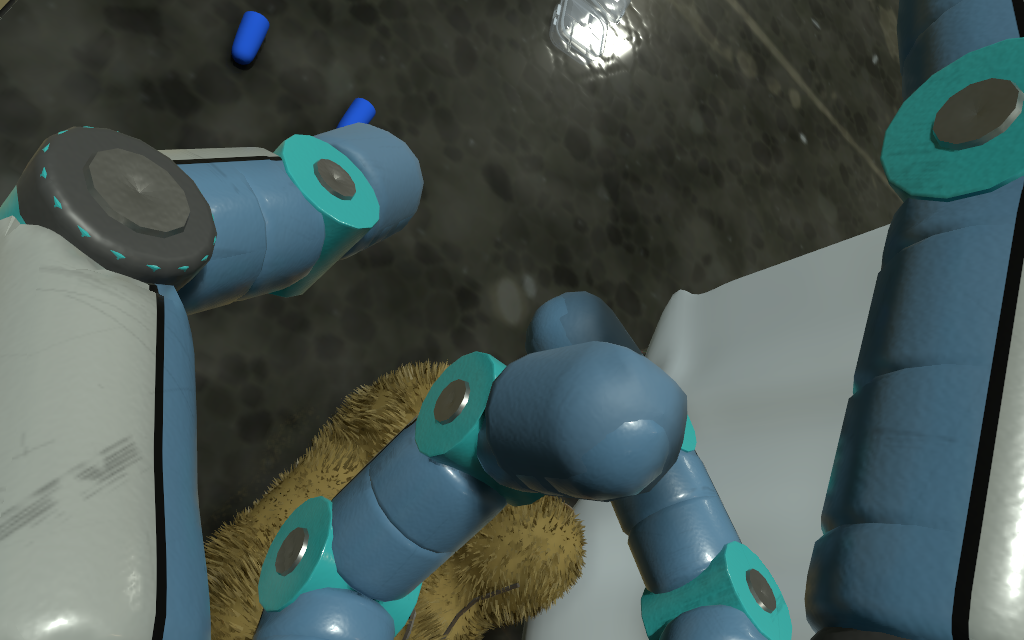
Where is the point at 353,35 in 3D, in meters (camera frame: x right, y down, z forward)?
(-0.079, -0.142, 0.420)

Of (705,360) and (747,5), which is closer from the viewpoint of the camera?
(705,360)

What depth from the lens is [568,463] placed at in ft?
0.259

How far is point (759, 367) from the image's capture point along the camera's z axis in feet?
1.121

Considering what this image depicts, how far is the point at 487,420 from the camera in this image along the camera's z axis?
87 millimetres

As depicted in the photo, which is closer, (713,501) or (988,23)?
(988,23)

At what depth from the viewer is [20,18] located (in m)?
0.325

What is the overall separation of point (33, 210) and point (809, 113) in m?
0.690

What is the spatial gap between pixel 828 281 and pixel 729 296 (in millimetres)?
48

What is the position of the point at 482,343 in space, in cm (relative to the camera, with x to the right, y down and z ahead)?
(-1.5, 1.2, 42.1)

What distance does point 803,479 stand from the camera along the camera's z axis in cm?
31.8

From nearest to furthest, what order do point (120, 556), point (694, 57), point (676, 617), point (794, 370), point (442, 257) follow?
1. point (120, 556)
2. point (676, 617)
3. point (794, 370)
4. point (442, 257)
5. point (694, 57)

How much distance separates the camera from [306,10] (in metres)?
0.406

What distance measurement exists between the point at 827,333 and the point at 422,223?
19.7 centimetres

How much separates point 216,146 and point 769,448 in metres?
0.263

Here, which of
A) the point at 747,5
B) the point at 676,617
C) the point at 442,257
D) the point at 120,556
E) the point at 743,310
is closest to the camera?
the point at 120,556

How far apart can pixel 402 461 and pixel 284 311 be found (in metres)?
0.280

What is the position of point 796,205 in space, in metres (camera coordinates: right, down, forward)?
(0.213, -0.086, 0.630)

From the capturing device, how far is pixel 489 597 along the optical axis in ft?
1.063

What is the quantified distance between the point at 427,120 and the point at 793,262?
19.8 centimetres

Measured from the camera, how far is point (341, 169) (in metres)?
0.096

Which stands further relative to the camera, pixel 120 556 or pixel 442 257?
pixel 442 257

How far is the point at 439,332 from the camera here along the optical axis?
407 mm
